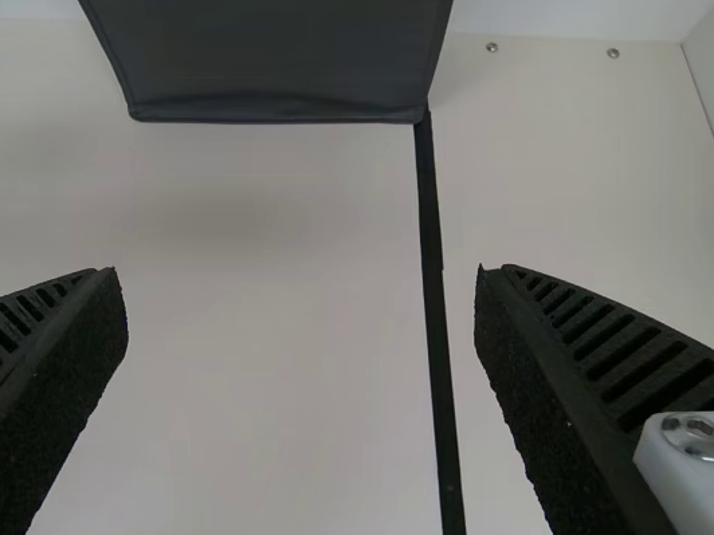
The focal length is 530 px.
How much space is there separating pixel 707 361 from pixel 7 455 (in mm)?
101

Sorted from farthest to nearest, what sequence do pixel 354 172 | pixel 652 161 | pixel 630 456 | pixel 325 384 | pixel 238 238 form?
1. pixel 652 161
2. pixel 354 172
3. pixel 238 238
4. pixel 325 384
5. pixel 630 456

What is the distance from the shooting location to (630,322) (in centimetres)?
9.0

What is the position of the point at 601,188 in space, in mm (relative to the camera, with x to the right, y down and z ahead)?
(242, -79, 526)

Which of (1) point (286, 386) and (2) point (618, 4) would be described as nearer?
(1) point (286, 386)

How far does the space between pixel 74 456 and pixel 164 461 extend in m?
0.067

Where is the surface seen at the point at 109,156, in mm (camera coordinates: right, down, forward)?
(-240, -108, 496)

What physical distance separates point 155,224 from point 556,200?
0.380 meters

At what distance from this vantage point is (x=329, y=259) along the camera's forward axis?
471 mm

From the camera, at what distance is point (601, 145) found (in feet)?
1.795

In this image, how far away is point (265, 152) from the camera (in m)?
0.511

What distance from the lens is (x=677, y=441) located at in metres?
0.064

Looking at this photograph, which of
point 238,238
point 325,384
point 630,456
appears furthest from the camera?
point 238,238

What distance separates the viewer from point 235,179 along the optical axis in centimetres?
49.6

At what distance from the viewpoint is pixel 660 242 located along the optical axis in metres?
0.507

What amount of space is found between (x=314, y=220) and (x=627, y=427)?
0.423 m

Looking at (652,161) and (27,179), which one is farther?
(652,161)

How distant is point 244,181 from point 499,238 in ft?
0.804

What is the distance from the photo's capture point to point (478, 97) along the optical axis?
1.836 feet

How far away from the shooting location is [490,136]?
21.24 inches

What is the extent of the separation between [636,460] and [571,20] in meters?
0.631

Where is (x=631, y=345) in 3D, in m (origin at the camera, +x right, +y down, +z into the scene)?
(0.043, 0.012, 0.085)

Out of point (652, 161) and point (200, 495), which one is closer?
point (200, 495)
